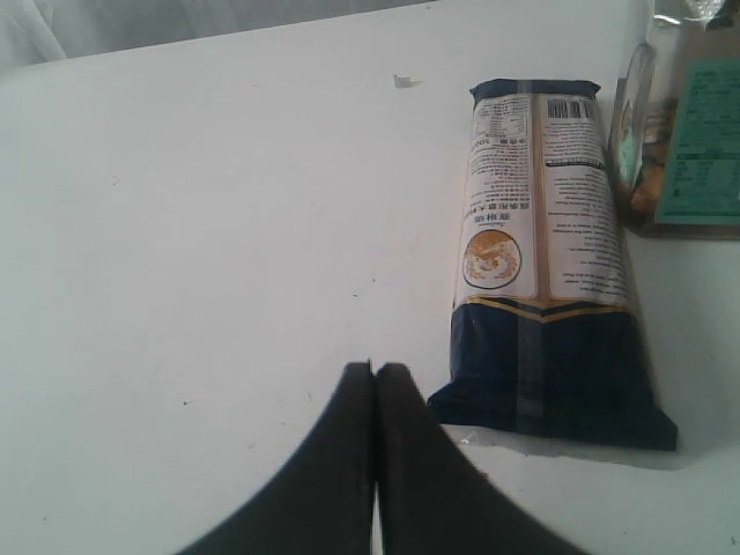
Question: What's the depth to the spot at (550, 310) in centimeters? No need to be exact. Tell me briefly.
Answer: It's 25 cm away.

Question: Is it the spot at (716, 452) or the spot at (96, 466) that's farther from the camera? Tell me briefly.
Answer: the spot at (96, 466)

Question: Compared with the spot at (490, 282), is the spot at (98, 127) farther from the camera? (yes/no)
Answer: yes

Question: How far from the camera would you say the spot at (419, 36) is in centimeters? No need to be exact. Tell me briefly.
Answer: Close to 60 cm.

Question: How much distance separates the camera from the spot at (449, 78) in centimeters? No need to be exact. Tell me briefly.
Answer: Maybe 51 cm.

